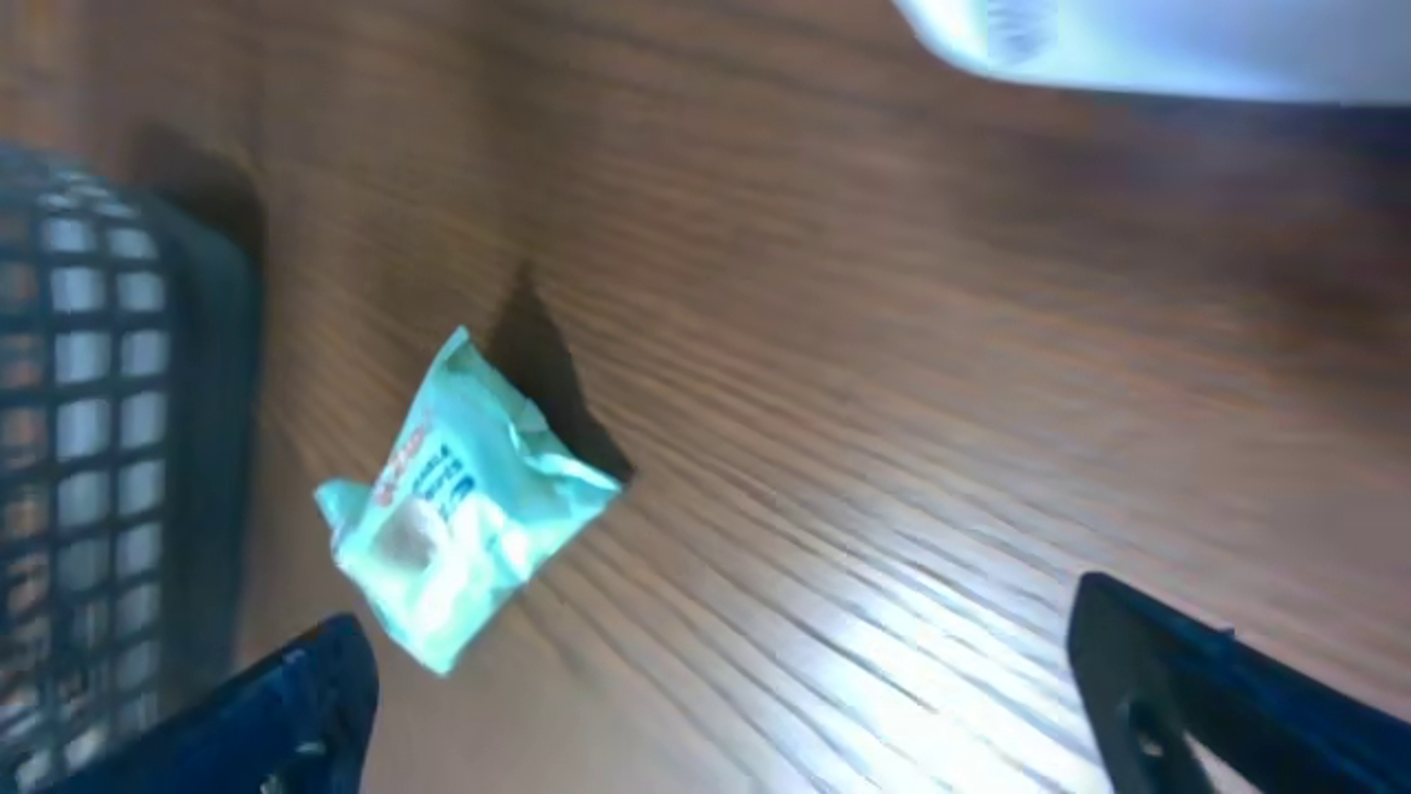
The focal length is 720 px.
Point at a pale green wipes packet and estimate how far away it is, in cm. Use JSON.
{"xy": [481, 497], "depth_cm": 21.2}
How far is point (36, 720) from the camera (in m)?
0.35
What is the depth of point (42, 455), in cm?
30.9
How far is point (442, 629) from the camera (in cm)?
24.6
